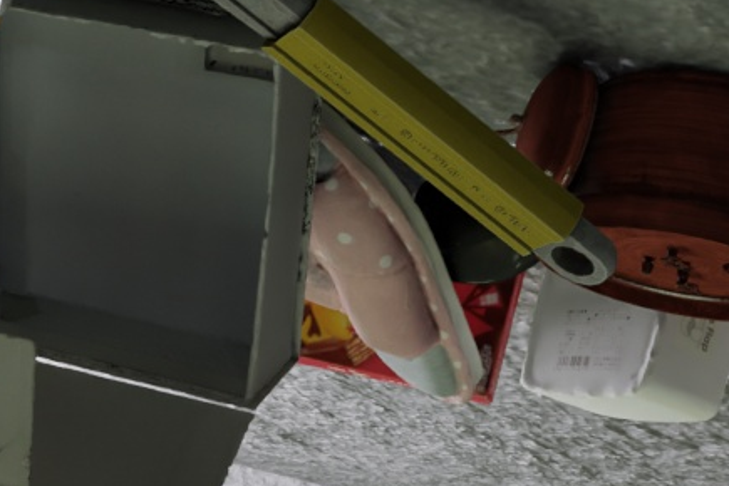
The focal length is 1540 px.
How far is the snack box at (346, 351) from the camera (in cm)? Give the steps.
Edges: (306, 304), (507, 348)
Physical size ≈ 12.8 cm
Apparent size = sqrt((507 - 306)^2 + (348 - 304)^2) = 206 px
Depth = focal length * physical size / apparent size = 1540 * 12.8 / 206 = 95.7 cm
